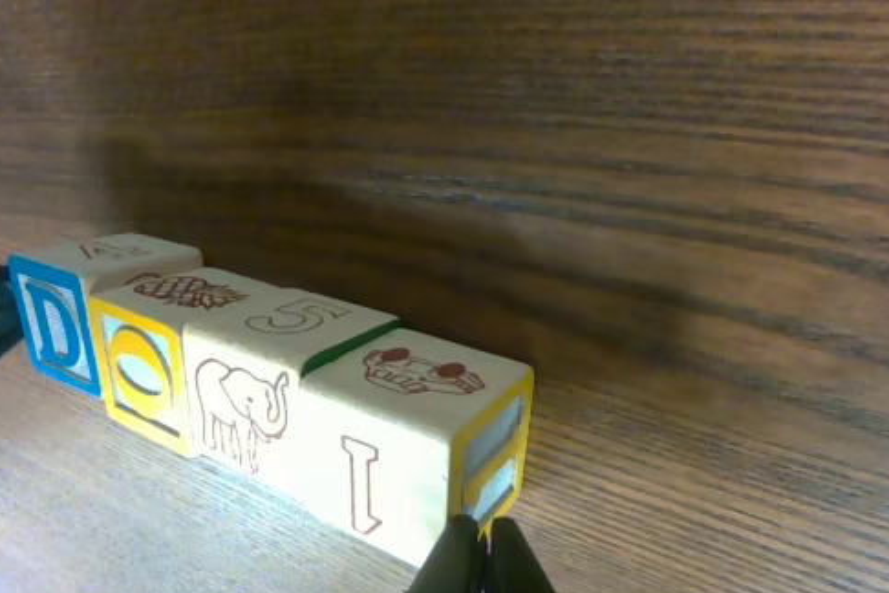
Prompt: In a left-right flipped copy of this image, is the gripper to the right or left of the elephant block at pixel (251,350)?
Response: left

Prompt: If the left and right halves of the photo were swapped, would the elephant block at pixel (251,350) end up in the left half?
Response: no

